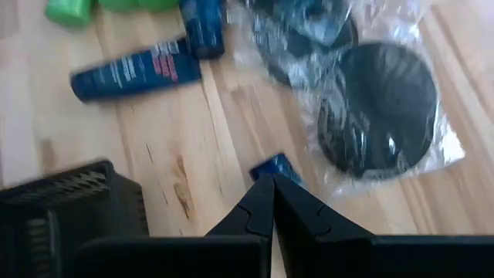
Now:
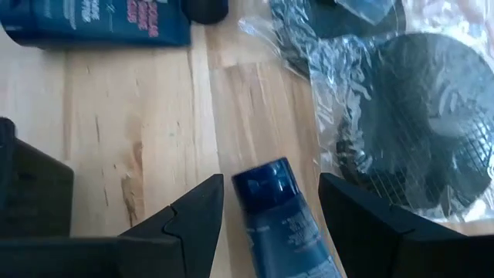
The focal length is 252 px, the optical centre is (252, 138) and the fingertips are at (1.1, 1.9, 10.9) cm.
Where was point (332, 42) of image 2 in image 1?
[304, 60]
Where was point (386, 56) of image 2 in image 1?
[345, 65]
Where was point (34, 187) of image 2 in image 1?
[128, 201]
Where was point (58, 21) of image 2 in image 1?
[110, 85]
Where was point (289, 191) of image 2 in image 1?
[287, 176]
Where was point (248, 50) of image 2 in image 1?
[244, 75]
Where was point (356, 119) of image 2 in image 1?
[329, 115]
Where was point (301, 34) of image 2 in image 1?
[280, 58]
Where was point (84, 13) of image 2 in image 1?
[126, 75]
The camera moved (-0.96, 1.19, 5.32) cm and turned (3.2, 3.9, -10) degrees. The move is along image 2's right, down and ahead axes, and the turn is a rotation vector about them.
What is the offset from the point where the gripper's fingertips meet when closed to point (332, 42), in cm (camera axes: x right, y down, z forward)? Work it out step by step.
Match in image 1: (304, 60)
Lens distortion: small
With the camera's turn undone = (304, 60) rotated by (-3.2, -3.9, 10) degrees = (297, 84)
Shift in y = 84 − 42 = 42 px
Pixels from centre = 84 − 138 = -54 px
Depth = (focal length × move down − pixels from centre × move ahead) ÷ shift = (252 × 1.19 − (-54) × 5.32) ÷ 42 = (299.88 − (-287.28)) ÷ 42 = 587.16 ÷ 42 = 14.0 cm
Right of the camera = (x − centre x) × depth ÷ focal length = (332 − 252) × 14.0 ÷ 252 = 4.4 cm
Down from the camera = (y − centre y) × depth ÷ focal length = (42 − 138) × 14.0 ÷ 252 = -5.3 cm
Offset = (right, down, depth) − fingertips = (4.4, -5.3, 14.0) − (1.1, 1.9, 10.9) = (3.3, -7.2, 3.1) cm
Between the fingers? no
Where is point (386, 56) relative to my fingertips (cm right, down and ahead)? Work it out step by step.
Match in image 1: (345, 65)
Lens distortion: small
With the camera's turn undone = (345, 65) rotated by (-3.2, -3.9, 10) degrees = (335, 97)
Shift in x = 335 − 386 = -51 px
Pixels from centre = 335 − 252 = 83 px
Depth = (focal length × move right − pixels from centre × move ahead) ÷ shift = (252 × (-0.96) − 83 × 5.32) ÷ (-51) = (-241.92 − 441.56) ÷ (-51) = -683.48 ÷ (-51) = 13.4 cm
Right of the camera = (x − centre x) × depth ÷ focal length = (386 − 252) × 13.4 ÷ 252 = 7.1 cm
Down from the camera = (y − centre y) × depth ÷ focal length = (56 − 138) × 13.4 ÷ 252 = -4.4 cm
Offset = (right, down, depth) − fingertips = (7.1, -4.4, 13.4) − (1.1, 1.9, 10.9) = (6.0, -6.3, 2.5) cm
Between the fingers? no
